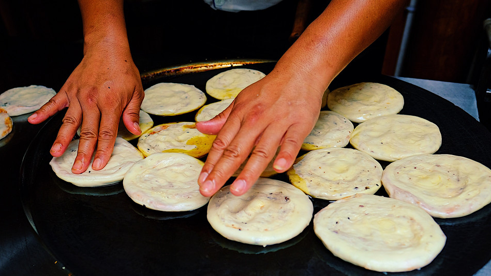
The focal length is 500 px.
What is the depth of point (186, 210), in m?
0.523
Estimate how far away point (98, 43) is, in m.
0.628
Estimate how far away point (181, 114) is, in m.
0.696
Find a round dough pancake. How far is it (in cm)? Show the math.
Position in the image: (380, 233)
Endpoints: (313, 221), (443, 244)
Size in pixels = √((443 - 313)² + (244 - 221)²) = 132 px
Real size ≈ 12.5 cm
Distance from the camera = focal length · real size / size in pixels = 500 · 12.5 / 132 = 47.3 cm
